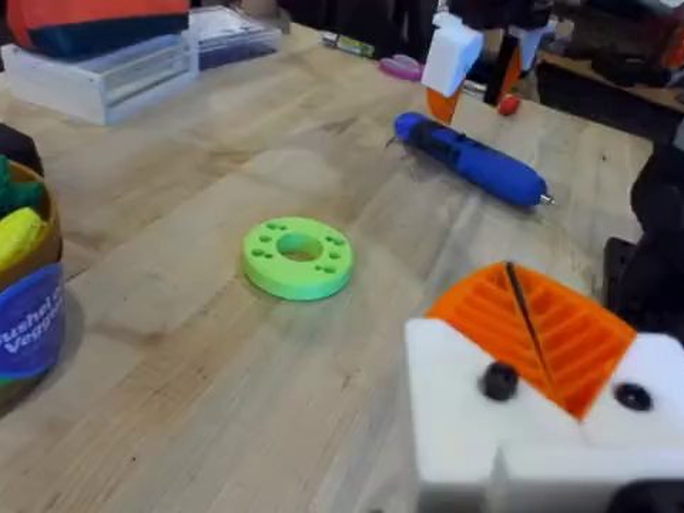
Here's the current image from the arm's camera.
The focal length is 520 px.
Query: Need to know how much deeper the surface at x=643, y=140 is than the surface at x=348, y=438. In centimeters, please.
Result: Approx. 50.9 centimetres.
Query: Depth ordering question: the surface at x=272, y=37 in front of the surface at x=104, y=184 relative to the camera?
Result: No.
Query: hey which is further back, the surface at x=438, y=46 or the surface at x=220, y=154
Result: The surface at x=220, y=154.
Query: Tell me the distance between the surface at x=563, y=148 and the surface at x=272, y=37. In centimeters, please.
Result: Approx. 47.5 centimetres.
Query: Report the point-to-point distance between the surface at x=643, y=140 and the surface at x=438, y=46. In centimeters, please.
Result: Approx. 53.1 centimetres.
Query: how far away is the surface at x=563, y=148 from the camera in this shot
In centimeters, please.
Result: Approx. 73.6 centimetres.
